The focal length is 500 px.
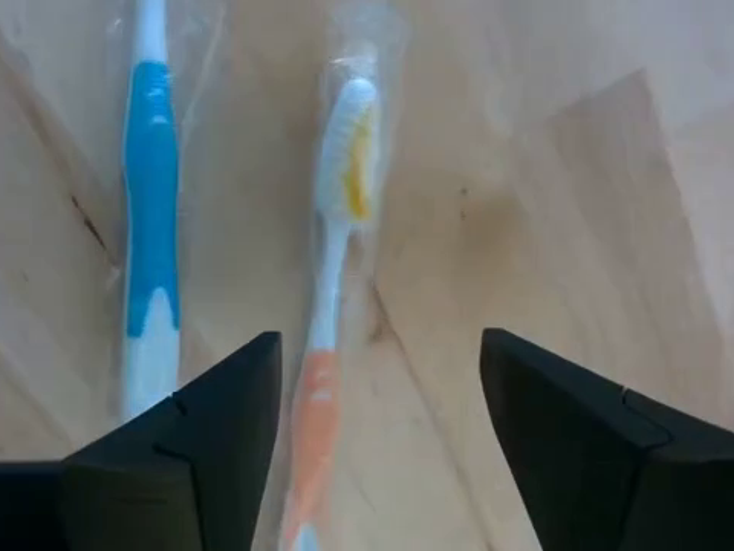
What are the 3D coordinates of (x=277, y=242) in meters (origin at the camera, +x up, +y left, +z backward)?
(0.008, 0.023, -0.124)

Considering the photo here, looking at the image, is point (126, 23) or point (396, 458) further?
point (396, 458)

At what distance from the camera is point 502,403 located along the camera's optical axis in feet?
0.312

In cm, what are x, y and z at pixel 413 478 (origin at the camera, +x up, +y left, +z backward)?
(-6.1, -1.4, -15.0)

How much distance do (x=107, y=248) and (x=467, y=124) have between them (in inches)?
3.68

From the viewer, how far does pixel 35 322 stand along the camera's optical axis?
0.118 m

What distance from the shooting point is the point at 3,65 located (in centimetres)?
10.2

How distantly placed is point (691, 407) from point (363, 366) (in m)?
0.110

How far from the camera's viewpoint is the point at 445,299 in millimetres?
137

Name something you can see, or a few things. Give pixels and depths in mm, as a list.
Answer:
- orange toothbrush (323, 331): 132 mm

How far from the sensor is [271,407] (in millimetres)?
93

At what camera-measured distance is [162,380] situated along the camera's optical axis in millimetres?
123

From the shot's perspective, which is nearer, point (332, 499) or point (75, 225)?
point (75, 225)

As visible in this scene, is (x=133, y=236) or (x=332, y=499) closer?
(x=133, y=236)

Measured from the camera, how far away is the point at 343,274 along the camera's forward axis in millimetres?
129

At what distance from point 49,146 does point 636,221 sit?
152 mm

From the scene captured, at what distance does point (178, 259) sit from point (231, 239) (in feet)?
0.046

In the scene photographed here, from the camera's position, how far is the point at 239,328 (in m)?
0.128
